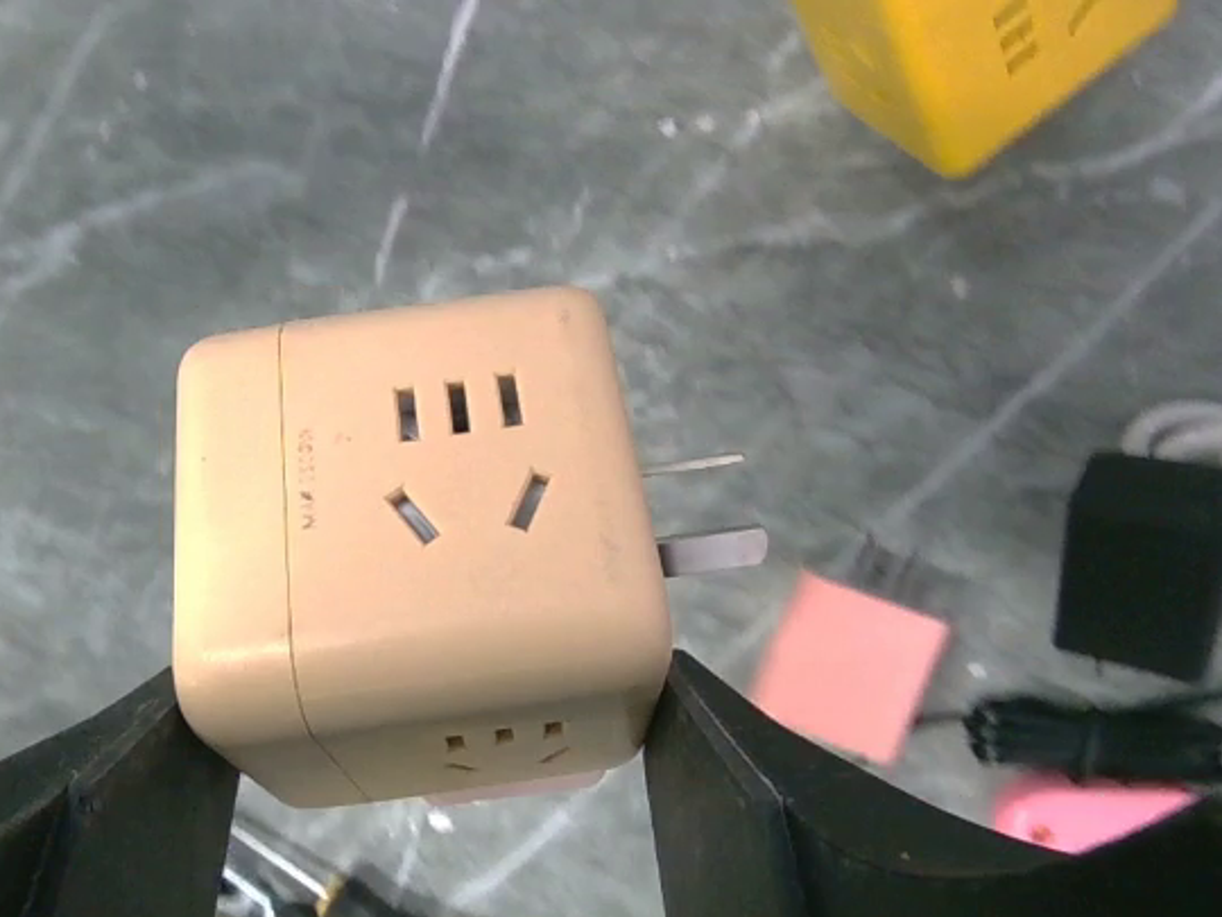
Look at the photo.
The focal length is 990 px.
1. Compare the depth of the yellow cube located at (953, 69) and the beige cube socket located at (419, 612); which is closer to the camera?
The beige cube socket
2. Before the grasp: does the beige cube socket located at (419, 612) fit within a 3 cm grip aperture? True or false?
False
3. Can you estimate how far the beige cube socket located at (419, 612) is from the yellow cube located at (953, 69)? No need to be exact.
18 cm
